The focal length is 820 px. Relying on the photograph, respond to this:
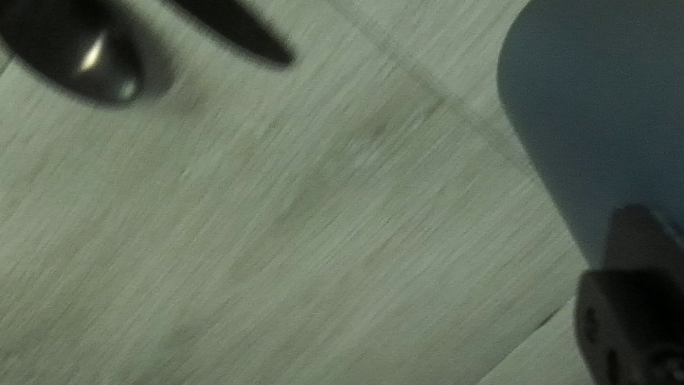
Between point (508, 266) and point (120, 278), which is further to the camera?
point (508, 266)

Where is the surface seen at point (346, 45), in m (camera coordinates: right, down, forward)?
(0.002, -0.062, 0.358)

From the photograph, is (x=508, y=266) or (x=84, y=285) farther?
(x=508, y=266)

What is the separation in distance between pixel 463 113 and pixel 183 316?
0.550ft

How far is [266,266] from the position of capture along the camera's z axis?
40.4 cm

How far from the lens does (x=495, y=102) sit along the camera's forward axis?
38.9 centimetres

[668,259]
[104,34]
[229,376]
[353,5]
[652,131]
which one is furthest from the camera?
[229,376]

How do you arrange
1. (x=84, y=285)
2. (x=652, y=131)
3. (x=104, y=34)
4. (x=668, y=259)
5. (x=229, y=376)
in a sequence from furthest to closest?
(x=229, y=376)
(x=84, y=285)
(x=104, y=34)
(x=652, y=131)
(x=668, y=259)

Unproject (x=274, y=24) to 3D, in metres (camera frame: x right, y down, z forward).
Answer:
(-0.028, -0.069, 0.346)

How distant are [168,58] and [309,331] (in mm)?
163

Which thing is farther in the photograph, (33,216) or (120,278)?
(120,278)

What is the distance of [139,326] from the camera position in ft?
1.322

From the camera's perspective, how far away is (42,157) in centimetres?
35.0

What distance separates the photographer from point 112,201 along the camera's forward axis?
1.206ft

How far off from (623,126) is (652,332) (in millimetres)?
64

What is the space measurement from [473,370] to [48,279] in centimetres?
23.9

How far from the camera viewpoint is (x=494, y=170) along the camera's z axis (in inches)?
16.01

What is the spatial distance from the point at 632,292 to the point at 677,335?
0.016 metres

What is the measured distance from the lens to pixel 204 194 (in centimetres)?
37.7

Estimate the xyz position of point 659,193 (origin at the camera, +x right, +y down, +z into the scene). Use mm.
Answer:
(60, 0, 158)

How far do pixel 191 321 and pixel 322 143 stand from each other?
11.3 centimetres

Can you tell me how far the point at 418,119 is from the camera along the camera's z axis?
0.383 m

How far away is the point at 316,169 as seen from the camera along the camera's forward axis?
1.259 ft
